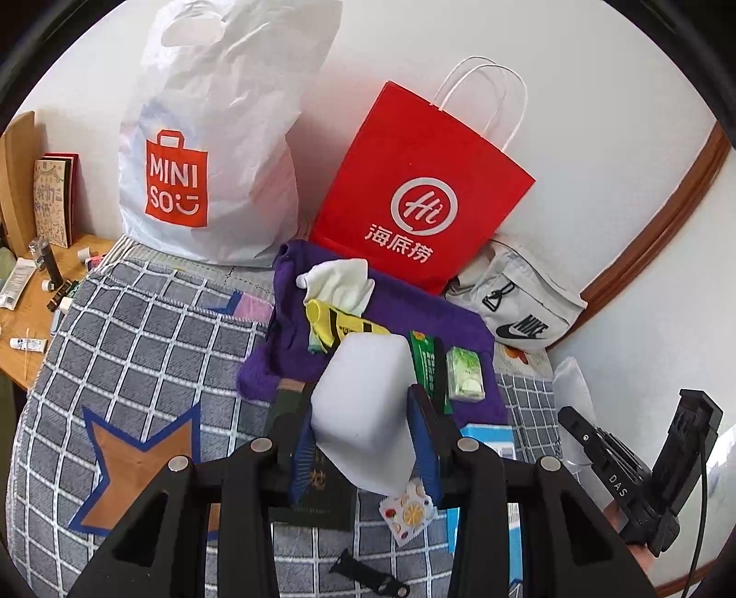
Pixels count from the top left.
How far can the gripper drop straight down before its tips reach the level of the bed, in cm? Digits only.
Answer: 16.5
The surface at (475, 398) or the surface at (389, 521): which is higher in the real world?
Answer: surface at (475, 398)
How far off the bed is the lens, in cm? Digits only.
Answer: 27.6
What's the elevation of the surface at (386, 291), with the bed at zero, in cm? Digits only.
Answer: 1.7
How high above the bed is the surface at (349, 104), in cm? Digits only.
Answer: 21.2
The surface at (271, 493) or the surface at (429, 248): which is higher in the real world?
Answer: surface at (271, 493)
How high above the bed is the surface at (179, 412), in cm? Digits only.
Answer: 0.0
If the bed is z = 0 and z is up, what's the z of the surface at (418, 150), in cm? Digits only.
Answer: 21.4
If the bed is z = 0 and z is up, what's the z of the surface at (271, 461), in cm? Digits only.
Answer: 19.1
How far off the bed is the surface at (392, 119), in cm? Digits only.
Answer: 23.3
